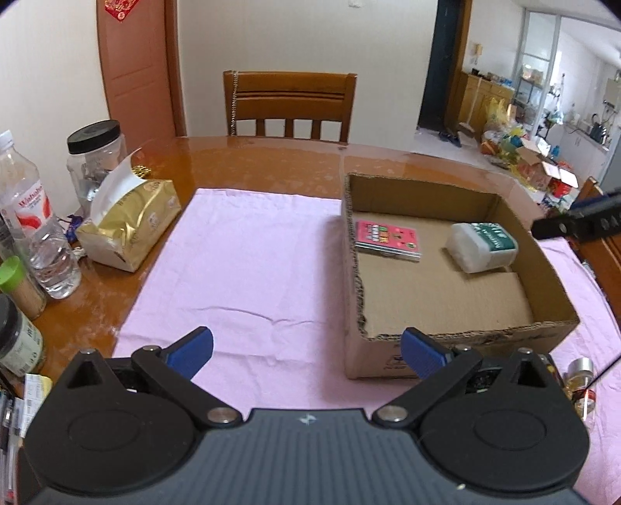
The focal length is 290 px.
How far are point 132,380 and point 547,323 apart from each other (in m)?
0.302

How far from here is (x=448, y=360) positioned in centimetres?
9.2

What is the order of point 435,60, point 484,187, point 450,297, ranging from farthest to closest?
1. point 435,60
2. point 484,187
3. point 450,297

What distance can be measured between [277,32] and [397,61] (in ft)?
2.721

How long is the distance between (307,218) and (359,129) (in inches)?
73.49

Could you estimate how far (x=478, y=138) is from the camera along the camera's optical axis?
3030 mm

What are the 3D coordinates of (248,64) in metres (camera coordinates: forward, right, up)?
(1.636, -0.406, 1.362)

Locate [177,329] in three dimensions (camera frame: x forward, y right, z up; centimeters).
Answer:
(26.6, -13.1, -6.8)

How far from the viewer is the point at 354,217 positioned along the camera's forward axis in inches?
15.40

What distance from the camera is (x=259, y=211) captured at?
407 millimetres

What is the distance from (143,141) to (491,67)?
4.113 m

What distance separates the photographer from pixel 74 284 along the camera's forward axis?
28.6 centimetres

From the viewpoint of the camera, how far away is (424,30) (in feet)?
4.445

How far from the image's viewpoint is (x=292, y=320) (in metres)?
0.284

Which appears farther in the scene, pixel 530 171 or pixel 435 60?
pixel 435 60

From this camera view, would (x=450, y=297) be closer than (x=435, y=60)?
Yes

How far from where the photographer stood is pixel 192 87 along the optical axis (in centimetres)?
174.4

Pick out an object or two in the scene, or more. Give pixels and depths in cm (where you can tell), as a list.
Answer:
- counter (247,163): 51.7 cm
- pink cloth (247,264): 33.4 cm
- black lid (94,136): 29.4 cm
- gold tissue pack (131,225): 30.0 cm
- clear water bottle (35,222)
